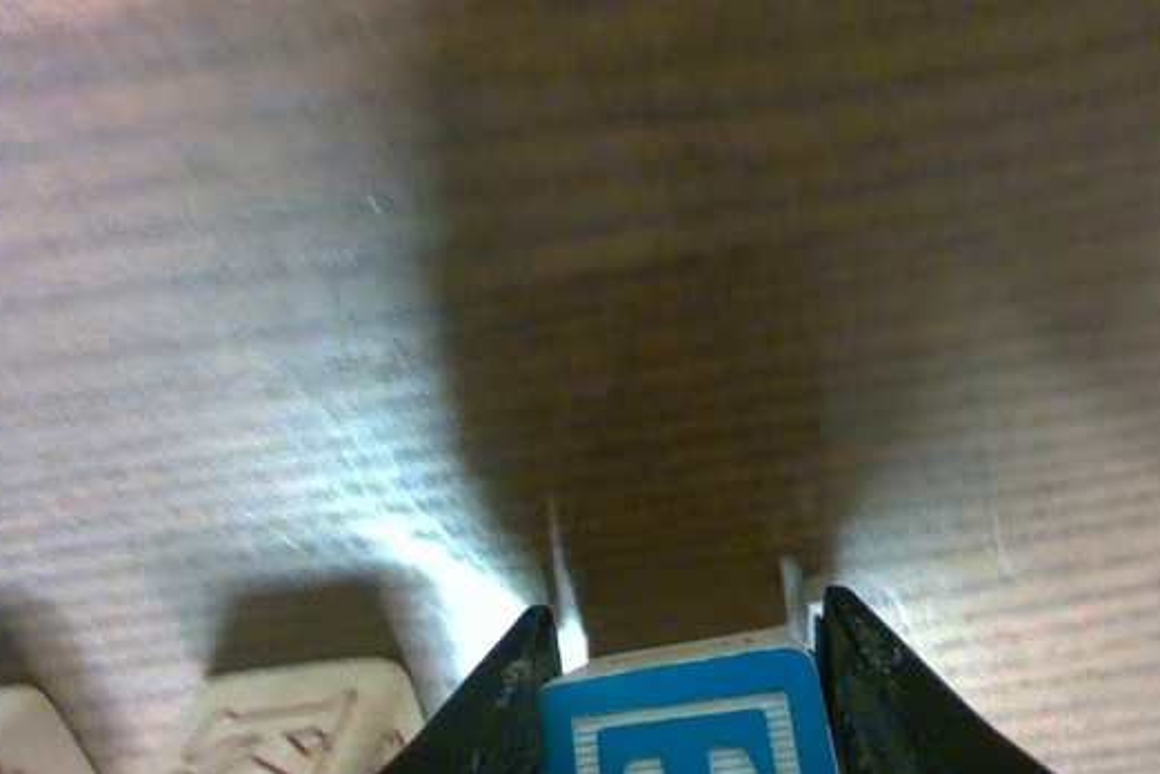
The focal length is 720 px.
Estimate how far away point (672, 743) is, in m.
0.07
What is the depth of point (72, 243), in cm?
8.1
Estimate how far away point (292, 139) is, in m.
0.08
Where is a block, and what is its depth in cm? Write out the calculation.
Location: (681, 721)
Endpoints: (541, 715), (823, 715)
Span in pixels = 823 - 541 = 282 px
Physical span ~ 2.8 cm
Depth = focal length * physical span / span in pixels = 720 * 2.8 / 282 = 7.1 cm
